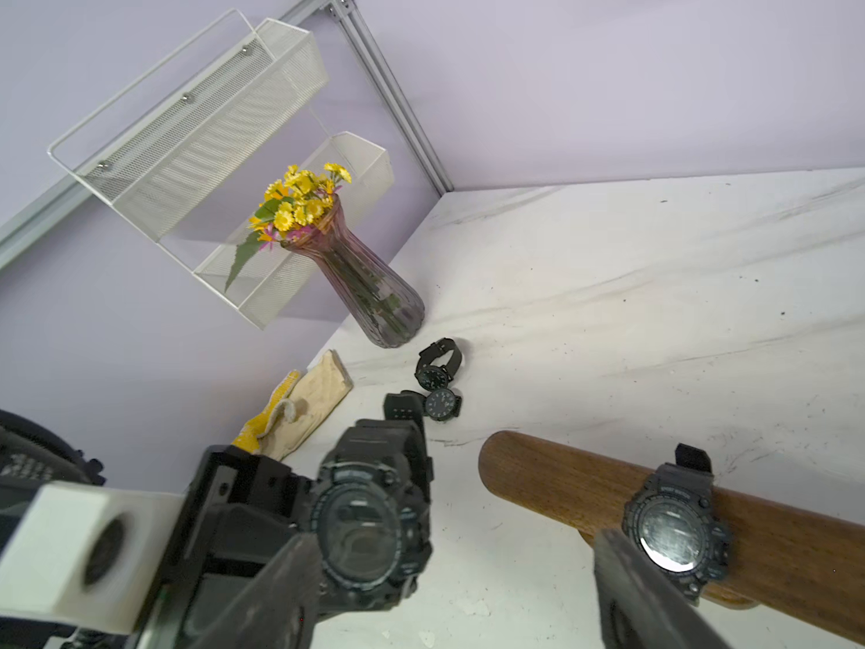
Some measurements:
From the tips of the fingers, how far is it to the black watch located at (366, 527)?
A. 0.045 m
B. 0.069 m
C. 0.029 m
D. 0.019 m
B. 0.069 m
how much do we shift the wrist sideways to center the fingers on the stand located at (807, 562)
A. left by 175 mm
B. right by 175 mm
B. right by 175 mm
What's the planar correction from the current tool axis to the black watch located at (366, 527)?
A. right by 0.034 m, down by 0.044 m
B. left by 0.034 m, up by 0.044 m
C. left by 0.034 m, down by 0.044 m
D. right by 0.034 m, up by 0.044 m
C. left by 0.034 m, down by 0.044 m
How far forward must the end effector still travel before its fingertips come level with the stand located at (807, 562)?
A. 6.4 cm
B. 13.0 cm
A. 6.4 cm
